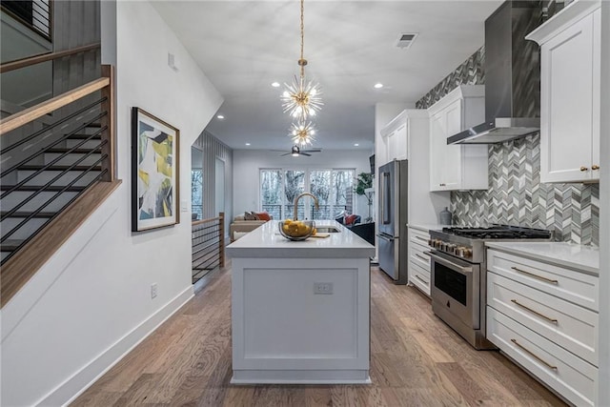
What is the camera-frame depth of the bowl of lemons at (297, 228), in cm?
228.9
